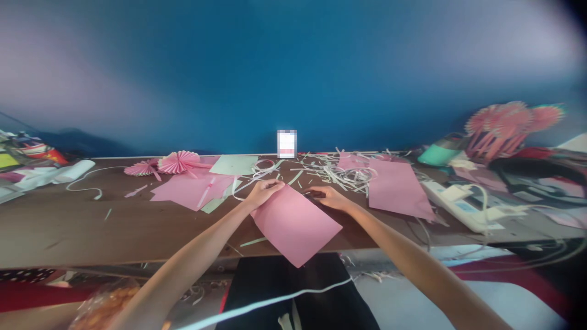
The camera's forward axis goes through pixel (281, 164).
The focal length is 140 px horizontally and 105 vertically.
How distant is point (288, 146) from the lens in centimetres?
60.0

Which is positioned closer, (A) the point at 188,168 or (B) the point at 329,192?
(B) the point at 329,192

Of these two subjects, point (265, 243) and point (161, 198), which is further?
point (161, 198)

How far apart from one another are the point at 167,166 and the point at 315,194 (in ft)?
1.837

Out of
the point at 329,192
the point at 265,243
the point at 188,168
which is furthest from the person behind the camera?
the point at 188,168

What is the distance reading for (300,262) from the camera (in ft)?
1.008

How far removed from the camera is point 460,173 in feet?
1.802

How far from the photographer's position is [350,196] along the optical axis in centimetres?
46.7

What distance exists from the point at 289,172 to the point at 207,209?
0.312m

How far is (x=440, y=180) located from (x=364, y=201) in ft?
1.145

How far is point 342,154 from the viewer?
26.55 inches

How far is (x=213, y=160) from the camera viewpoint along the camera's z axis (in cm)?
63.2

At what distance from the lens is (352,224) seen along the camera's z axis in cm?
41.5

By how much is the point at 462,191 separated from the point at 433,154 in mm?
284

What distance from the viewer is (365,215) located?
348 mm

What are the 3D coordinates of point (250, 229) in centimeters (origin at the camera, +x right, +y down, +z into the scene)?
(-7.7, 21.2, 35.5)

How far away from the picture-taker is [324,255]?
430 millimetres

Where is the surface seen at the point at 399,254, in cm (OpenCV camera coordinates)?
(23.9, 23.9, 28.9)

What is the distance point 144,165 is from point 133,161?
0.265ft

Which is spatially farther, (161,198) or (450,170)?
(450,170)

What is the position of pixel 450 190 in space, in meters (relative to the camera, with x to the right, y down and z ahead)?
(0.490, 0.098, 0.414)

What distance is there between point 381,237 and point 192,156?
2.341ft

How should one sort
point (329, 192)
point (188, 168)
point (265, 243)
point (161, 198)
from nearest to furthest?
point (265, 243), point (329, 192), point (161, 198), point (188, 168)
